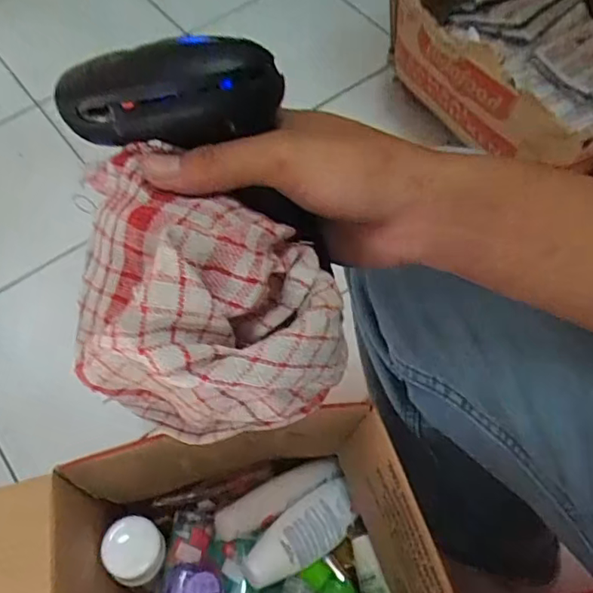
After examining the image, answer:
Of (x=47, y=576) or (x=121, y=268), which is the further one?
(x=47, y=576)

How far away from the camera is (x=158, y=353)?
19.0 centimetres

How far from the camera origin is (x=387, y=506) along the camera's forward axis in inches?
16.71

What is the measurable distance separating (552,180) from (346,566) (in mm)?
414

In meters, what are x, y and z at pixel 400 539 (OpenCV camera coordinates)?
(0.078, 0.181, 0.415)

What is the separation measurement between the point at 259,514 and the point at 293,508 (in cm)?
3.1

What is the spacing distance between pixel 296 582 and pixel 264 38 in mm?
1373

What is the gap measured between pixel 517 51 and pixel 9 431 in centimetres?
85.5

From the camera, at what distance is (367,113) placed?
3.331ft

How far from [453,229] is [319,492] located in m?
0.35

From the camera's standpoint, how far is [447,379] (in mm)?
339

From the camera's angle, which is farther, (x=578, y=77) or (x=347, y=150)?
(x=578, y=77)

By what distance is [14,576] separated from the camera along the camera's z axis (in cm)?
36.1

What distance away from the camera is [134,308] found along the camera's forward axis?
0.19 m

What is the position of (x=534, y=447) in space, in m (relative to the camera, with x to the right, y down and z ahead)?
(0.140, 0.089, 0.328)

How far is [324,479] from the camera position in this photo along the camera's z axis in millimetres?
541

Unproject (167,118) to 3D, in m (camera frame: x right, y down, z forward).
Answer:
(-0.054, -0.075, 0.236)

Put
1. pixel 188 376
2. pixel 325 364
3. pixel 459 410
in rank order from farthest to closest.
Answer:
1. pixel 459 410
2. pixel 325 364
3. pixel 188 376

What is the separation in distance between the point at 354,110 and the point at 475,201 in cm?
83.0

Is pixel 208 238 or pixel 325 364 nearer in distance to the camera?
pixel 208 238

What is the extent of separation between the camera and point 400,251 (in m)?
0.26

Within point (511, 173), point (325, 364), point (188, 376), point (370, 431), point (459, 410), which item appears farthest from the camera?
point (370, 431)

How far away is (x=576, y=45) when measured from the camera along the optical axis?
79.2 cm
